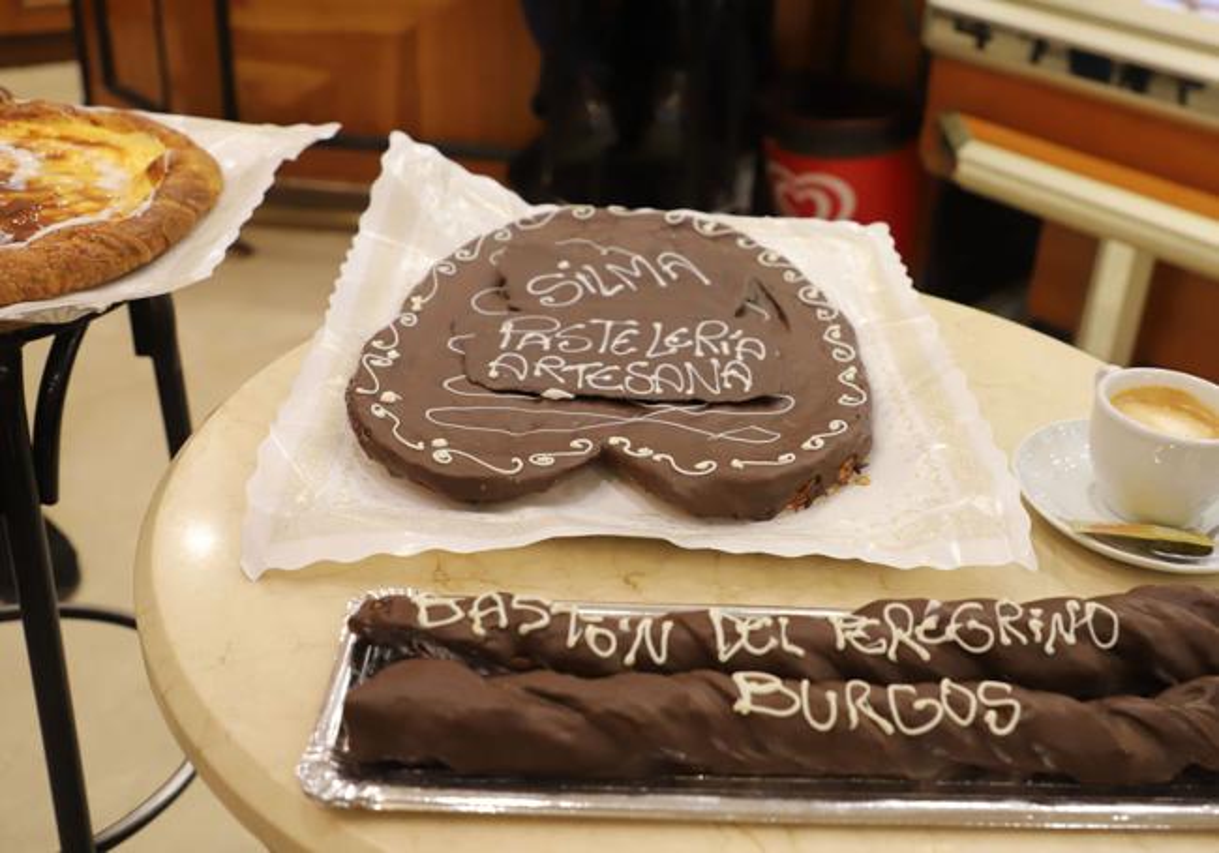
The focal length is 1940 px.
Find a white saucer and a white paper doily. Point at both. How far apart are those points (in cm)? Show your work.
White saucer: pixel (1079, 499), depth ≈ 102.0 cm
White paper doily: pixel (872, 522), depth ≈ 98.0 cm
Gap across the image ≈ 11.4 cm
Depth gap = 102.0 - 98.0 = 4.0 cm
Total distance = √(gap across the image² + depth gap²) = √(11.4² + 4.0²) = 12.1 cm
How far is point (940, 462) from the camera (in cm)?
101.9
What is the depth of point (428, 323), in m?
1.080
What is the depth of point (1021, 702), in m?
0.837
